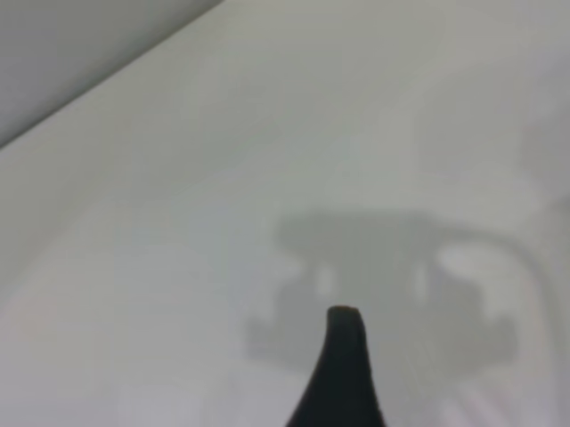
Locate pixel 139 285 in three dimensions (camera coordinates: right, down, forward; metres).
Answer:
(-0.104, 0.045, 0.377)

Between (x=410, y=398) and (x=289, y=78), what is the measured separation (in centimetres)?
22.3

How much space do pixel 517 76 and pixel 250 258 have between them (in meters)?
0.208

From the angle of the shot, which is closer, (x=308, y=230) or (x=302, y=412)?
(x=302, y=412)

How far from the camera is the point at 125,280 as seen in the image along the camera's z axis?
0.379 metres

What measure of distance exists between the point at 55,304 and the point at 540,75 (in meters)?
0.357

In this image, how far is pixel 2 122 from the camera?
1.295ft

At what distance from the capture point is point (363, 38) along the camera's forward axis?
1.203 feet

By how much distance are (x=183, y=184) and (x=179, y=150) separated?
2.4 centimetres

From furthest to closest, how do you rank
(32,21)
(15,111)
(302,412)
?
(15,111) > (32,21) > (302,412)

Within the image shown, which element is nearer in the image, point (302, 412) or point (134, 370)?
point (302, 412)

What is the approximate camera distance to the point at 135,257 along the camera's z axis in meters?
0.379

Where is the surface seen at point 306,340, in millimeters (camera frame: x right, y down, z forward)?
(10, 78, 355)

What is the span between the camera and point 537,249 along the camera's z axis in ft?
1.107

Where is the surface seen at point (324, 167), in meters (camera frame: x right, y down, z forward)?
(0.022, -0.035, 0.363)

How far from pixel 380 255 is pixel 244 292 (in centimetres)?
9.3

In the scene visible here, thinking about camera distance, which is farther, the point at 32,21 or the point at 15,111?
the point at 15,111

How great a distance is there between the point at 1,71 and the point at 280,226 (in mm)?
203

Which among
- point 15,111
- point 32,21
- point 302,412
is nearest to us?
point 302,412

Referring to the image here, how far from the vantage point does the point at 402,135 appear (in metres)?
0.357

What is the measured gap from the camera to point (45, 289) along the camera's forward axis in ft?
1.272

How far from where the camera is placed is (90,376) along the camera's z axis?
37.6 centimetres

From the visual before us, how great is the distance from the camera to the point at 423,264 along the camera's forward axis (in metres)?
0.347
